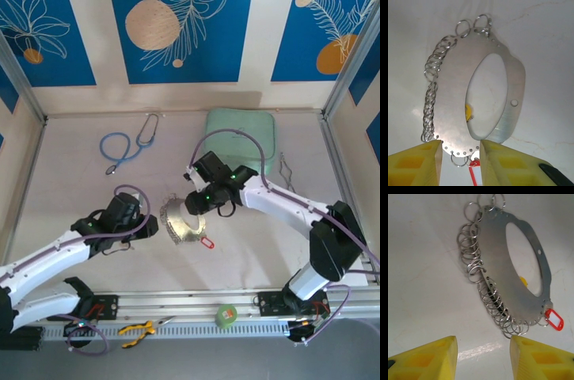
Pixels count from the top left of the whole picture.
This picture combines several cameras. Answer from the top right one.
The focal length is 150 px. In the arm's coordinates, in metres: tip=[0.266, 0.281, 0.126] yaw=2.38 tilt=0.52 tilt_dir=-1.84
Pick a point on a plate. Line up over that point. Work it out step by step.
Plate: at (452, 100)
Going straight down, the gripper lands at: (482, 116)
Gap right in the picture ≈ -0.043 m
Gap up in the picture ≈ 0.020 m
Picture right, in the arm's axes = (cos(yaw), sin(yaw)) = (cos(2.38), sin(2.38)) = (-0.724, 0.690)
Picture up, in the arm's axes = (-sin(yaw), cos(yaw)) = (-0.690, -0.724)
Move = gap right · picture right + gap up · picture up = -0.043 · (-0.724, 0.690) + 0.020 · (-0.690, -0.724) = (0.017, -0.044) m
New position = tip + move = (0.266, 0.281) + (0.017, -0.044) = (0.283, 0.237) m
Distance to move = √(0.017² + (-0.044)²) = 0.047 m
Already lined up (within 0.02 m)? 0.047 ≥ 0.02, so no
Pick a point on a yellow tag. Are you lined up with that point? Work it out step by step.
Yellow tag: at (468, 111)
Going straight down, the gripper lands at: (482, 116)
Gap right in the picture ≈ -0.020 m
Gap up in the picture ≈ 0.006 m
Picture right, in the arm's axes = (cos(yaw), sin(yaw)) = (cos(2.38), sin(2.38)) = (-0.724, 0.690)
Picture up, in the arm's axes = (-sin(yaw), cos(yaw)) = (-0.690, -0.724)
Move = gap right · picture right + gap up · picture up = -0.020 · (-0.724, 0.690) + 0.006 · (-0.690, -0.724) = (0.010, -0.018) m
New position = tip + move = (0.266, 0.281) + (0.010, -0.018) = (0.276, 0.263) m
Distance to move = √(0.010² + (-0.018)²) = 0.021 m
Lined up (within 0.02 m)? 0.021 ≥ 0.02, so no
